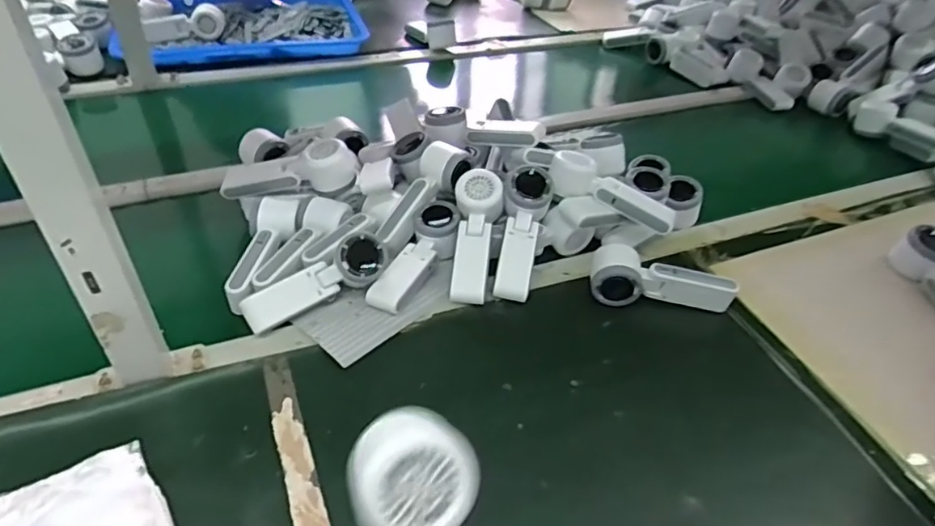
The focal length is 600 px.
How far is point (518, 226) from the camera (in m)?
0.69
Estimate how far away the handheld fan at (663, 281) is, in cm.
71.0
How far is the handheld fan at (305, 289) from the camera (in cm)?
65.7
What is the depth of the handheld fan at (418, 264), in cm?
71.1
